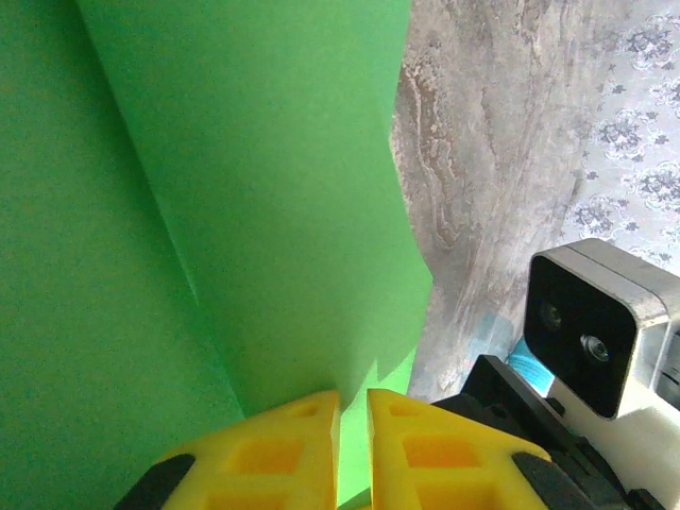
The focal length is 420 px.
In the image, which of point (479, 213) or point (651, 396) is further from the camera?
point (479, 213)

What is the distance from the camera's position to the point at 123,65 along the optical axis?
0.172 feet

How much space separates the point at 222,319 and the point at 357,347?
34 mm

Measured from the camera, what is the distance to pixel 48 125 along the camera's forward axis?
0.045 metres

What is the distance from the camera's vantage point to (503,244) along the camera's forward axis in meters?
0.260

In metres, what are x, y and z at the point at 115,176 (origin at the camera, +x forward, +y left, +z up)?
(0.053, 0.029, 0.010)

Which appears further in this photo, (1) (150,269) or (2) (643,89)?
(2) (643,89)

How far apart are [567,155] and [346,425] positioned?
387 millimetres

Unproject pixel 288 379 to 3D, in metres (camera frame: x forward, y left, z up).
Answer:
(0.083, 0.011, -0.025)

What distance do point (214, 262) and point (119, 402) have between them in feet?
0.083

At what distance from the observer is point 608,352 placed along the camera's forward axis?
0.388 ft

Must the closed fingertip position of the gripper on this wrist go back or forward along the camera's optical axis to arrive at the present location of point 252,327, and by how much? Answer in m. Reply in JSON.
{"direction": "back", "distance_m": 0.018}

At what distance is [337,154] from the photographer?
7.6 centimetres

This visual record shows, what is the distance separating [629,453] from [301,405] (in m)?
0.115

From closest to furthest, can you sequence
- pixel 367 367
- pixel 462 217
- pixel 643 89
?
pixel 367 367, pixel 462 217, pixel 643 89

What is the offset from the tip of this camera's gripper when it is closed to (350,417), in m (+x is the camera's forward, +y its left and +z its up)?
(0.006, 0.000, -0.003)

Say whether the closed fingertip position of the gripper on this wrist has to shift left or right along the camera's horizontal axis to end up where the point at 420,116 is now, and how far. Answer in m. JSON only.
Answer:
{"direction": "right", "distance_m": 0.020}

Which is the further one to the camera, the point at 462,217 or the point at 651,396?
the point at 462,217

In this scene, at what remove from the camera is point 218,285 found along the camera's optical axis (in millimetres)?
70

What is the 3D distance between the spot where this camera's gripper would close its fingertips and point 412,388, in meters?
0.102

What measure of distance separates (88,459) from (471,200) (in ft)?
0.529

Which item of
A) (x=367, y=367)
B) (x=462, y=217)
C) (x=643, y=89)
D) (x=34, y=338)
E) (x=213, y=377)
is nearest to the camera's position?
(x=34, y=338)

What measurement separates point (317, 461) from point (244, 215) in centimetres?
3.9

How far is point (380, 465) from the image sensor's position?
6.0 cm

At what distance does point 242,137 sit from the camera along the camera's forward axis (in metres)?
0.063

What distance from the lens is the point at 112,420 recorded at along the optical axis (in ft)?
0.205

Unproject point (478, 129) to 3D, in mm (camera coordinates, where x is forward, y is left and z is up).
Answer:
(163, -52, 50)
